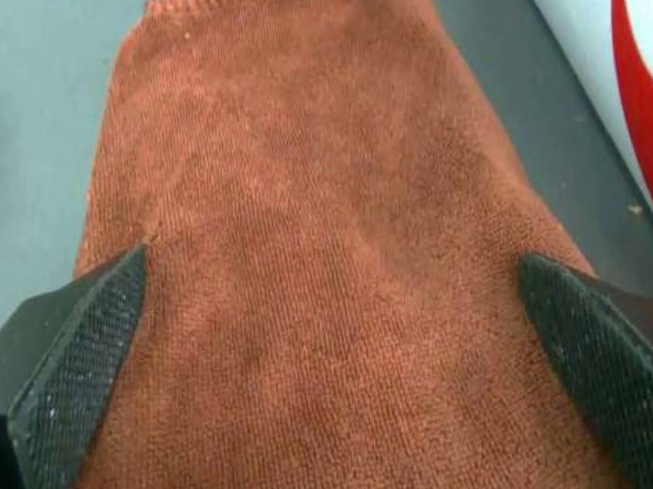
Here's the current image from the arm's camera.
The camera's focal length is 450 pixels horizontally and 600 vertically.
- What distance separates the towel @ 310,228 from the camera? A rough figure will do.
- About 5 inches.
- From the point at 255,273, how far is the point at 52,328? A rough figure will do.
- Roughly 2 inches.
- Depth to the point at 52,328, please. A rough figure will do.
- Looks like 3 inches.
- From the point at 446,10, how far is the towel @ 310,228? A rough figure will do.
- Estimated: 5 inches.
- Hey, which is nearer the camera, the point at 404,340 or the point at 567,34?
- The point at 404,340 is closest.
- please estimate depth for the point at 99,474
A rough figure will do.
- 4 inches, roughly.
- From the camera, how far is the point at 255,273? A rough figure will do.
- Roughly 5 inches.
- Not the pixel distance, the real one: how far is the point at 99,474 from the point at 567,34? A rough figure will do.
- About 8 inches, straight-line.
